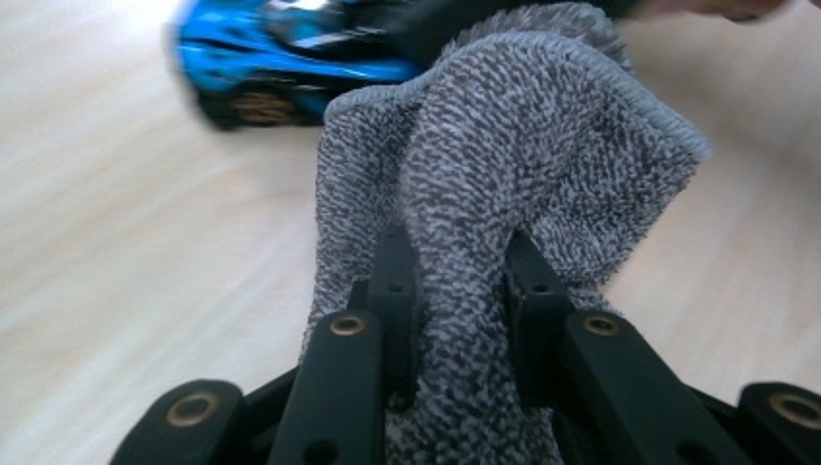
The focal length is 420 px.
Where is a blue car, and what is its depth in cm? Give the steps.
Position in the image: (275, 55)
Endpoints: (181, 64), (417, 64)
Span in pixels = 417 − 181 = 236 px
Real span ≈ 8.1 cm
Distance = focal length × real span / span in pixels = 420 × 8.1 / 236 = 14.4 cm
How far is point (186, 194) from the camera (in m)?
0.144
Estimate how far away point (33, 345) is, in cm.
11.9
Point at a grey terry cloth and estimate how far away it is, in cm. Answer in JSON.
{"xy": [525, 140], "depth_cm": 8.0}
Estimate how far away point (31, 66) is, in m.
0.155
